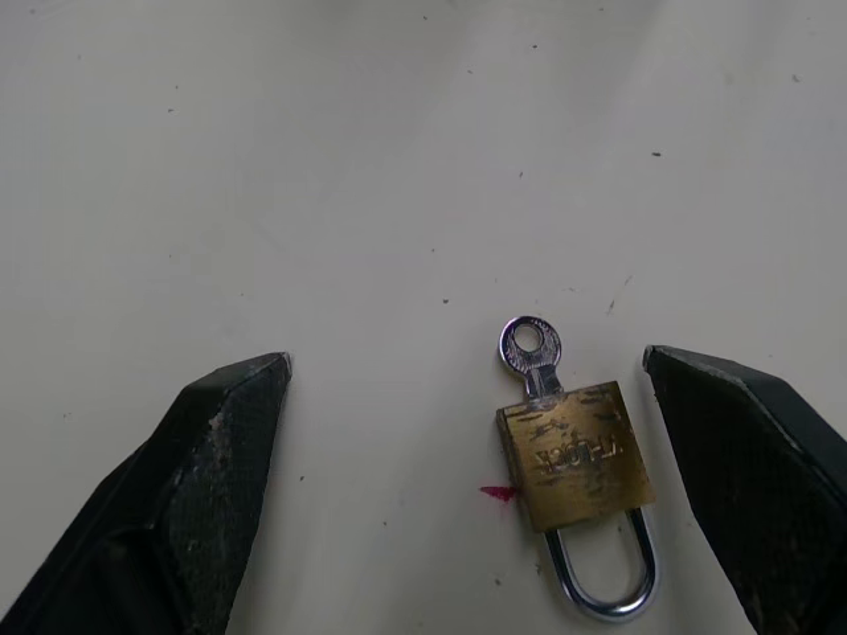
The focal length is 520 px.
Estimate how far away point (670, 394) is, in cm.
8.8
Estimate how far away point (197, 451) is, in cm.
6.5
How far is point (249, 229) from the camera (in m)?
0.114
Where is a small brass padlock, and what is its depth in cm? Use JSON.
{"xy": [577, 470], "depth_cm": 9.3}
